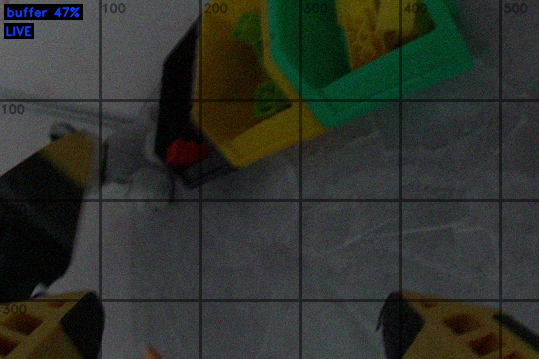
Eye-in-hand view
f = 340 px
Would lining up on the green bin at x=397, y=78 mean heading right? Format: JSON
{"result": true}
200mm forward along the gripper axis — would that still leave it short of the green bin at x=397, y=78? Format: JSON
{"result": false}
